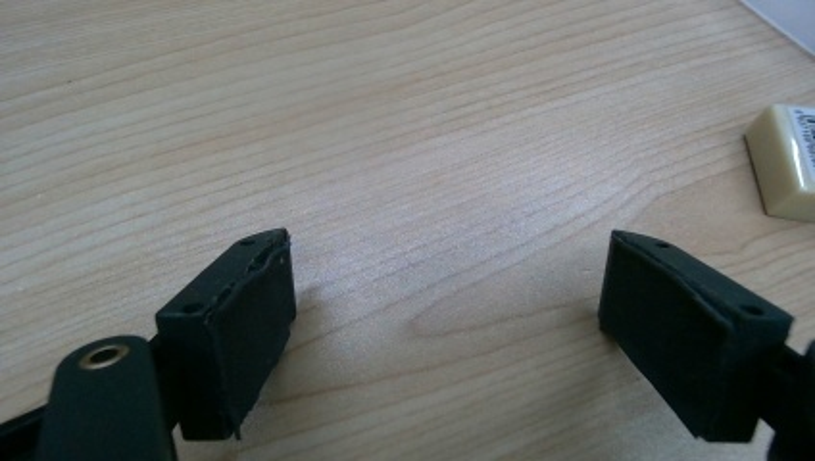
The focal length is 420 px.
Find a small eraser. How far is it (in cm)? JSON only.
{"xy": [779, 135], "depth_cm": 11.7}
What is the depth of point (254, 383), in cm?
7.2
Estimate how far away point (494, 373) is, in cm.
9.7
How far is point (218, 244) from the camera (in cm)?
11.3
